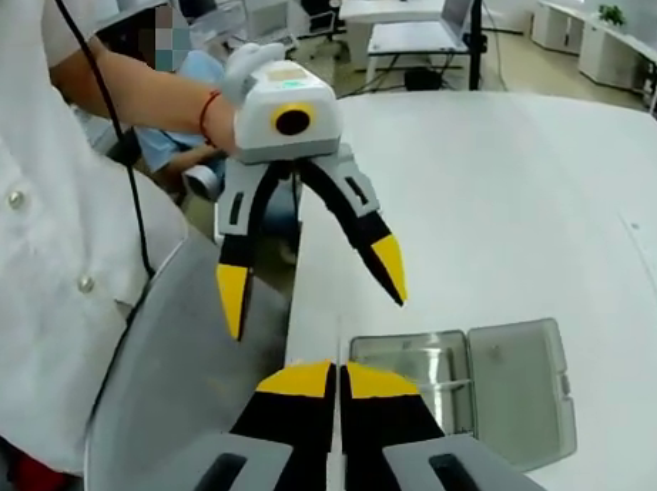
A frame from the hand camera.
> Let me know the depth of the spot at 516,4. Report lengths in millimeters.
2759 millimeters
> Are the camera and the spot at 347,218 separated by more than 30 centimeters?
No
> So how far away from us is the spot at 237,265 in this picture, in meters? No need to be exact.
0.18 meters
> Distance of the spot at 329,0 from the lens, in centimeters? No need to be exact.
243 centimeters
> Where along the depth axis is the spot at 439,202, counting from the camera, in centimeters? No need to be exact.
44 centimeters
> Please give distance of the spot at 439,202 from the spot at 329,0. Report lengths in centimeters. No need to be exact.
322 centimeters
